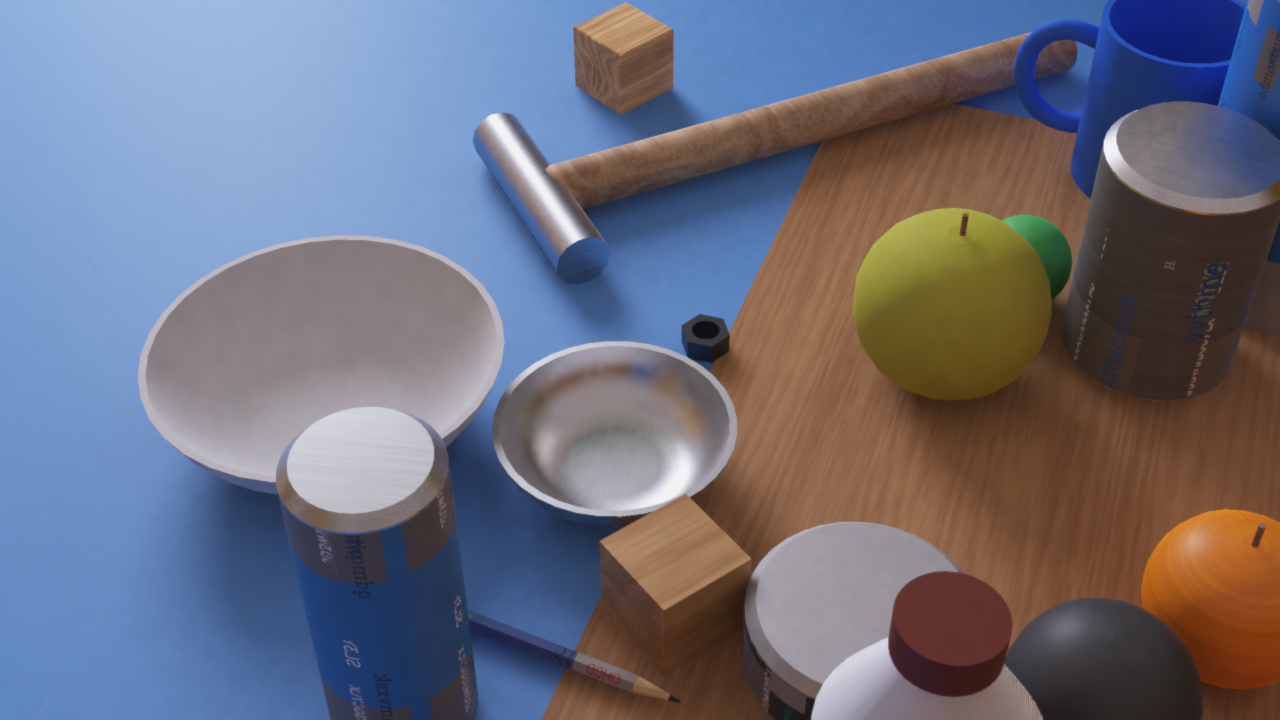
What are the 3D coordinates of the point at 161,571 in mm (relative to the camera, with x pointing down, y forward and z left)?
(83, 646, 188)

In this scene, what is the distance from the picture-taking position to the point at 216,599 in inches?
25.04

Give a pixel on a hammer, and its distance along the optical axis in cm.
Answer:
(724, 144), 81.7 cm

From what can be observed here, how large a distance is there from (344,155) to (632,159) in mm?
155

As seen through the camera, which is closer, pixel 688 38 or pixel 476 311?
pixel 476 311

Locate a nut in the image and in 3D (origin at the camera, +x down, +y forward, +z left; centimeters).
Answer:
[705,330], at (-1.3, 73.9, -2.9)

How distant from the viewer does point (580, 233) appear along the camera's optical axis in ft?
2.48

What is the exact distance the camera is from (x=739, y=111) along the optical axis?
873 mm

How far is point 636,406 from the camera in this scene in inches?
27.61

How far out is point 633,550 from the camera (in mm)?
600

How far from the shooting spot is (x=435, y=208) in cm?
81.4

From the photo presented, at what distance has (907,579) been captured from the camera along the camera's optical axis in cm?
59.5

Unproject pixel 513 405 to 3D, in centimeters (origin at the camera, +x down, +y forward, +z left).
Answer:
(1.9, 68.0, 5.2)

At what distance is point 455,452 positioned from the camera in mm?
692

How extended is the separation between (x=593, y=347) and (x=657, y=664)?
0.15m

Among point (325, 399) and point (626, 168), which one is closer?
point (325, 399)

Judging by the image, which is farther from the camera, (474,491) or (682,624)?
(474,491)

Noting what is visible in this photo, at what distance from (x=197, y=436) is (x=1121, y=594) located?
374 millimetres

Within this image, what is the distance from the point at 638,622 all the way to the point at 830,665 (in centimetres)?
7.6
